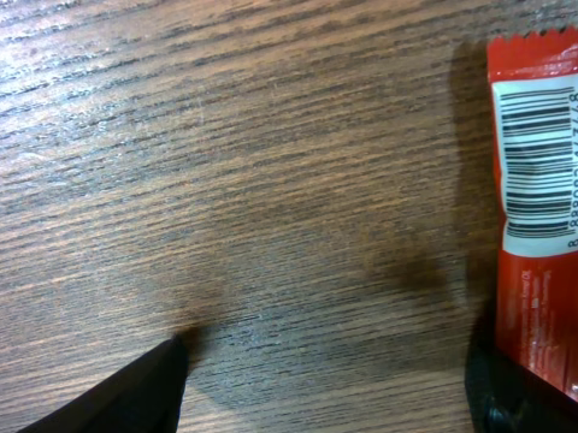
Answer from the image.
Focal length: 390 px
Would you say the barcode at (542, 108) is left or right of the gripper? right
from the fingertips, is the packet at (568, 73) under 55 millimeters away no
Let me know the depth of the barcode at (542, 108). In mm, please. 67 millimeters
